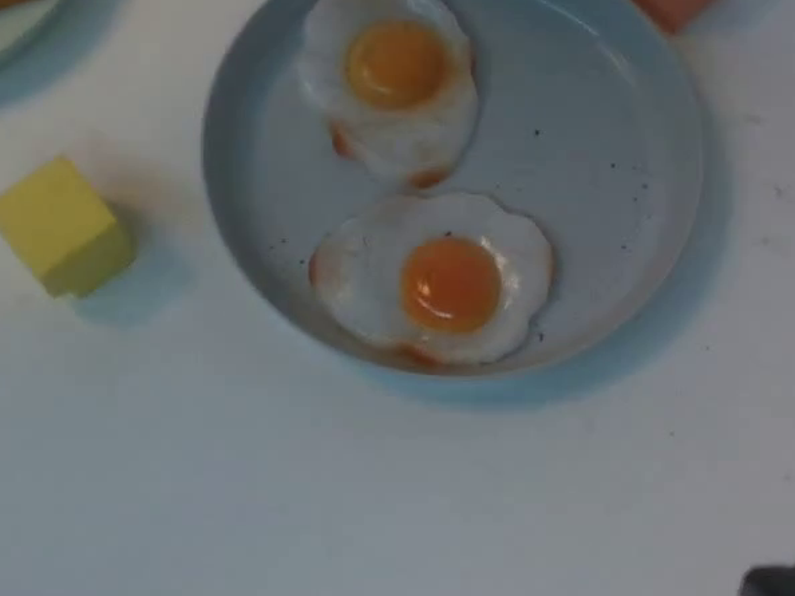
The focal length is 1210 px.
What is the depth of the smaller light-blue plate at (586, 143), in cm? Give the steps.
Physical size ~ 18.7 cm
Edges: (204, 154), (704, 154)
Size in the image = 704 - 204 = 500 px
Depth = focal length * physical size / size in the image = 1210 * 18.7 / 500 = 45.3 cm
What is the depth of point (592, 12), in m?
0.480
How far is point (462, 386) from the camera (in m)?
0.444
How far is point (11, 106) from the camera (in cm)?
48.6
